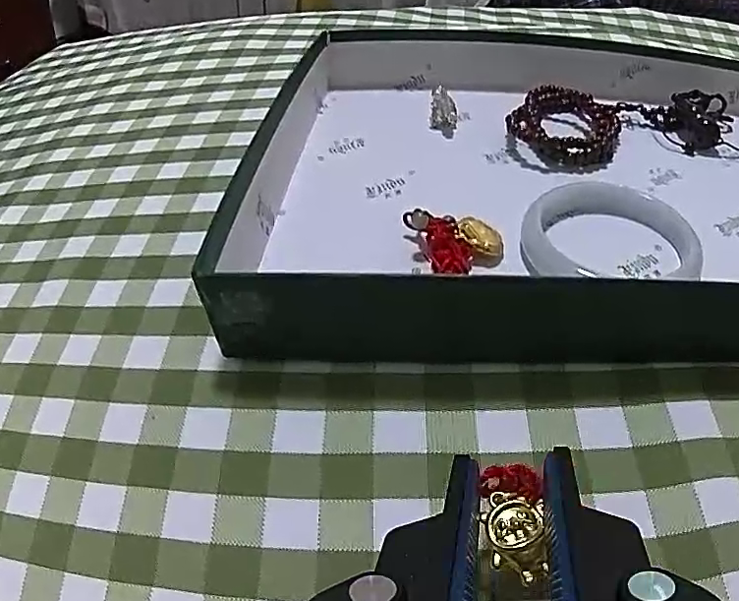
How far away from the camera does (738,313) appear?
154mm

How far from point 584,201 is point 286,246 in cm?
12.0

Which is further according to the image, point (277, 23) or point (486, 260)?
point (277, 23)

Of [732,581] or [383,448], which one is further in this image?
[383,448]

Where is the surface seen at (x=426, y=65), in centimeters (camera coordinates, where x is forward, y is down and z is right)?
(32.0, -13.1, 2.8)

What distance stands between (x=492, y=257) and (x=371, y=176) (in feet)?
0.248

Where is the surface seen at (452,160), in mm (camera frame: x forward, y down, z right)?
(267, -63, 36)

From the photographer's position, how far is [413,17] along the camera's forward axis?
18.08 inches

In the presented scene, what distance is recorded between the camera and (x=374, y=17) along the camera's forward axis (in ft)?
1.500

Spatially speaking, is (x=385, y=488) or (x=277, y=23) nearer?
(x=385, y=488)

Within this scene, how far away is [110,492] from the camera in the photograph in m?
0.157

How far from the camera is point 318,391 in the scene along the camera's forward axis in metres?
0.178

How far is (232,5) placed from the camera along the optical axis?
882 millimetres

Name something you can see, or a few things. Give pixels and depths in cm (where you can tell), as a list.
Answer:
- red knot (518, 526): 11.7 cm
- pale bangle (611, 246)
- red-and-gold charm (457, 243): 20.9 cm
- green-and-white checked cloth (15, 403): 18.2 cm
- black corded pendant (698, 120): 26.9 cm

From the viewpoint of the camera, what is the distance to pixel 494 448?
0.520ft

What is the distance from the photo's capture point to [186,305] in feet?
0.691

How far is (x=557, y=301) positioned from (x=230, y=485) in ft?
0.336

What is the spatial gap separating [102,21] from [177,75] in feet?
4.982
